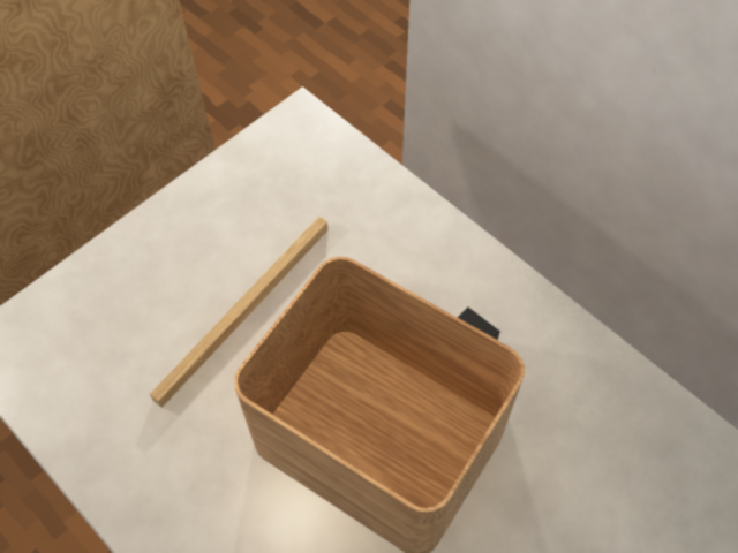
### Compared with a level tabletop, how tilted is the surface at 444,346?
90°.

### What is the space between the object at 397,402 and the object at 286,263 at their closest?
3.7in.

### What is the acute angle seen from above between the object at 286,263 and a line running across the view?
53°.

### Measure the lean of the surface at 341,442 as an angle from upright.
90°.

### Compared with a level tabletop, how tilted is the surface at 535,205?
90°.

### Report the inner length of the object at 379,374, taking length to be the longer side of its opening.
8.7in.

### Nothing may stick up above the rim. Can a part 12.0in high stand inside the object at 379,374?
No.

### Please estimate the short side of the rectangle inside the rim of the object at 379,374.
6.9in.

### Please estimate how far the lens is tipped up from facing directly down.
30°.

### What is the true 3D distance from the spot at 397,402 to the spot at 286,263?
8.5in.

